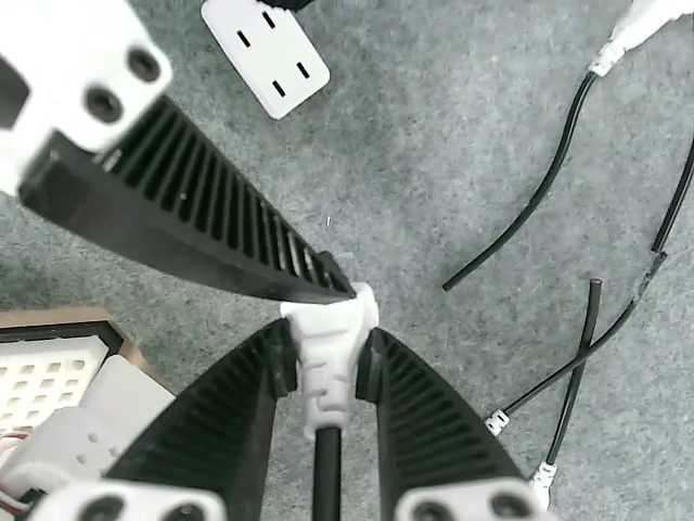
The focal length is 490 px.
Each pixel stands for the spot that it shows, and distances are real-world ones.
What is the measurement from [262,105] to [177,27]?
0.159 feet

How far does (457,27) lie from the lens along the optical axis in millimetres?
219

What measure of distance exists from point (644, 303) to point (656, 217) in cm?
5.1

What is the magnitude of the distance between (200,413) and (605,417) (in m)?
0.29

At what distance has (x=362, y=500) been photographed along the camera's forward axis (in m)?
0.29

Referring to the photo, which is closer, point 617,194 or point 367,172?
point 367,172

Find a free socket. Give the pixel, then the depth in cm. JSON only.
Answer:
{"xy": [267, 49], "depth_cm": 18.9}

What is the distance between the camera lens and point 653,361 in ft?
0.98

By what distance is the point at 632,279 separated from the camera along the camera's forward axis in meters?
0.28

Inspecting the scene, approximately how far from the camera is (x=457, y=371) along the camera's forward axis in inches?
10.83

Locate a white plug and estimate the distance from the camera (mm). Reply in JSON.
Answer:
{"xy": [325, 379], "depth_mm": 117}

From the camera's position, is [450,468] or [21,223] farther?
[21,223]

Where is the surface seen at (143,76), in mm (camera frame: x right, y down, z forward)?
(-33, -29, 76)

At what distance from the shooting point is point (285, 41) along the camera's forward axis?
0.19 meters

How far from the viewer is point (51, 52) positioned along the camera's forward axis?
6.5 cm

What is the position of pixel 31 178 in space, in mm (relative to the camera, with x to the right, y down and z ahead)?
(-48, -12, 72)

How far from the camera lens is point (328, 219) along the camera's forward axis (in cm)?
23.5

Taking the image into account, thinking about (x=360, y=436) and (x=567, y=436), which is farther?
(x=567, y=436)

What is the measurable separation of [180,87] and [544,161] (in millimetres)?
174
